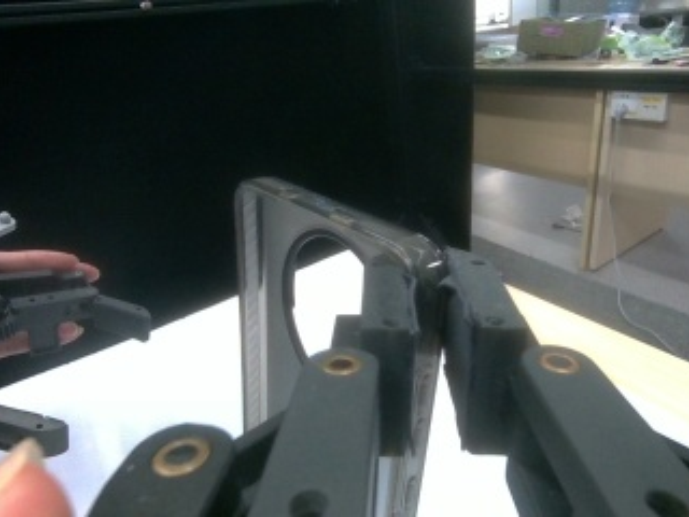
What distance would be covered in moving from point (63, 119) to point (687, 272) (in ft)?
6.68

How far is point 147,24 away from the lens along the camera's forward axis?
111.0 cm

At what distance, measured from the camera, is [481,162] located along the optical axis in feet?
6.63

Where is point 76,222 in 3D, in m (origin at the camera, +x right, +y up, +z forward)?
(-0.622, 0.083, 1.143)

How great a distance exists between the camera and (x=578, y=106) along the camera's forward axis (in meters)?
1.55

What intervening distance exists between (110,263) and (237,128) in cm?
47.5

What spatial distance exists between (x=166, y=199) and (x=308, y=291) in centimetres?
79.0

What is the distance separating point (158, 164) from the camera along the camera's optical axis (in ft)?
3.94

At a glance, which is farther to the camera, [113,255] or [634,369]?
[113,255]

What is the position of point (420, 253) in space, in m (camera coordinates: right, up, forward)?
(0.018, 0.001, 0.111)

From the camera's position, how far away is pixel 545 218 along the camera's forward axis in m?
2.23

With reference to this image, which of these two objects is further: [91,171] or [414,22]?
[414,22]

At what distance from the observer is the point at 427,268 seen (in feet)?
0.35

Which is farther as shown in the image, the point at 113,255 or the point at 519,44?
the point at 519,44

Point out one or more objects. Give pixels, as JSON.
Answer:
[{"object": "case", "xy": [272, 291]}]

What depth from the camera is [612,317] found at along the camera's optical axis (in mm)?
1497

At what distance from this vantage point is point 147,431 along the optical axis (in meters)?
0.41

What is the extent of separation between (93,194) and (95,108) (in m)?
0.20
